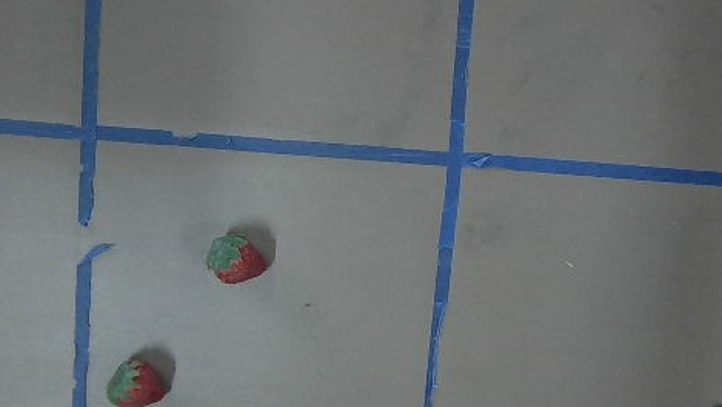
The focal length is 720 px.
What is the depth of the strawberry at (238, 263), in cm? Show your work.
Actual span ≈ 3.4 cm
Edge pixels: (215, 240), (252, 277)
Span in pixels = √((252 − 215)² + (277 − 240)²) = 52 px
Distance = focal length × actual span ÷ span in pixels = 720 × 3.4 ÷ 52 = 47.1 cm
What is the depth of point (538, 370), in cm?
51.4
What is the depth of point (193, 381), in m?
0.498
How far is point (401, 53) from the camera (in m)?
0.481
